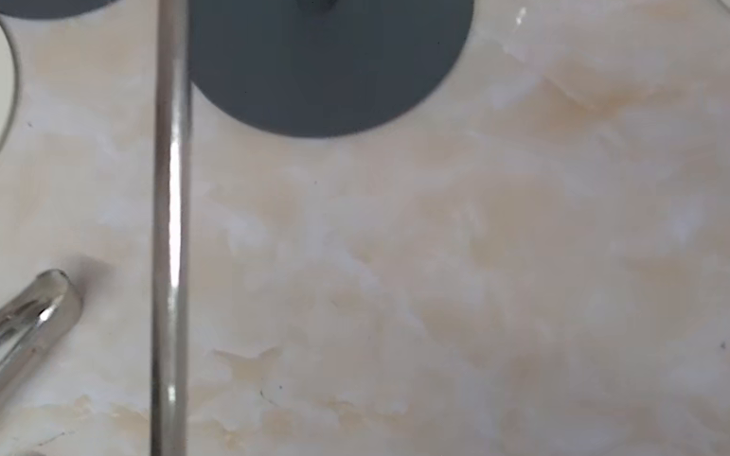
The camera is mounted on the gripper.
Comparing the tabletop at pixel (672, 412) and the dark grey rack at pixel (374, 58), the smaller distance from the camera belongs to the tabletop.
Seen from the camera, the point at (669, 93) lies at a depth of 32.4 centimetres.
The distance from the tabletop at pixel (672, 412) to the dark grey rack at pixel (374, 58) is 17.8 centimetres.
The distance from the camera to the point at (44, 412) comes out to 22.9 centimetres.
